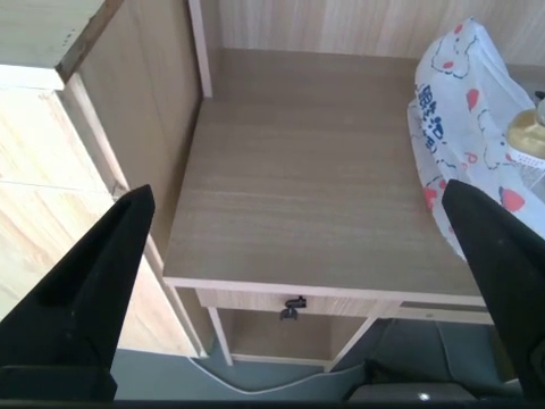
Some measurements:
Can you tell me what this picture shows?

A view from above of a light wooden desk with a white, red-patterned bag at its right side, a wooden cabinet to the left, and two black gripper fingers in the foreground.

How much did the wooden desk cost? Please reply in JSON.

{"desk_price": null, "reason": "The price can't be told from the photo."}

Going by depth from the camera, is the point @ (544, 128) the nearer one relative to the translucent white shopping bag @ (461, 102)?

yes

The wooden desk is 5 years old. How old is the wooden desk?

5 years old

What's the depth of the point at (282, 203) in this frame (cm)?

50.8 cm

